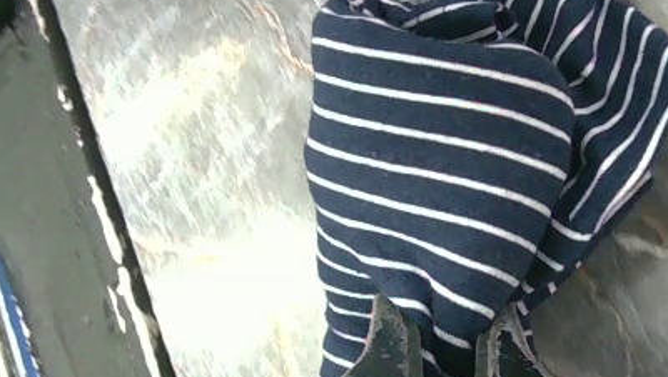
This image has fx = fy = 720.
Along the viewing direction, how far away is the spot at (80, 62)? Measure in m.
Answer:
0.258 m
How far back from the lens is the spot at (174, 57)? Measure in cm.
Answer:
23.1 cm
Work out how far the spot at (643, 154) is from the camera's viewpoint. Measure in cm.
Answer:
12.4 cm
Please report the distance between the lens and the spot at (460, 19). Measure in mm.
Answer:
141 mm
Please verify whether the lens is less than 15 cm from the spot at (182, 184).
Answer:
Nope
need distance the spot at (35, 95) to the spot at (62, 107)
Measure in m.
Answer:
0.015 m
